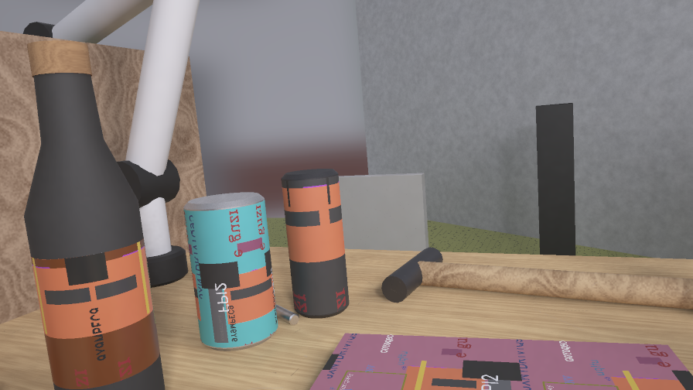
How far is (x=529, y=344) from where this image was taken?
329mm

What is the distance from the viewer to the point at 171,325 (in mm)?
466

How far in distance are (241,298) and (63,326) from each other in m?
0.142

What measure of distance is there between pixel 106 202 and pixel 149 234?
1.125 ft

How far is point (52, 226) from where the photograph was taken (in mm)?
262

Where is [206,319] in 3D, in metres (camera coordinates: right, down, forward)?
(-0.113, 0.100, 0.397)

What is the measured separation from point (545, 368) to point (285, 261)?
1.370ft

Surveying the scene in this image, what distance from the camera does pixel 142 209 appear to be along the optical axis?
0.590m

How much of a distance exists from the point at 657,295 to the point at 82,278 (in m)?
0.425

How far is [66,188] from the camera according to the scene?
0.264 m

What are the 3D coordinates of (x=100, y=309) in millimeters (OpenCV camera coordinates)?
(-136, 63, 272)

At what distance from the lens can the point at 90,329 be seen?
27.1cm

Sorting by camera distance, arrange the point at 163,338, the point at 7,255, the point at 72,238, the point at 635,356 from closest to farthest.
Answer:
the point at 72,238
the point at 635,356
the point at 163,338
the point at 7,255

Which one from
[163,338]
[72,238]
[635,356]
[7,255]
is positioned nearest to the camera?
[72,238]

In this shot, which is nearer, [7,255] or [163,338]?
[163,338]

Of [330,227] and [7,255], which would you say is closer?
[330,227]

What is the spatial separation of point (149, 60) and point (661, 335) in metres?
0.550

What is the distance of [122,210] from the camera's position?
279 mm

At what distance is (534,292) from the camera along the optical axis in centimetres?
45.4

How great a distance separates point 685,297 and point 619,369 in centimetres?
15.6

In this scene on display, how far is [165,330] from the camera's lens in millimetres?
453

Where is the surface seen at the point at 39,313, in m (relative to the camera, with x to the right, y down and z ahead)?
(-0.331, 0.128, 0.530)
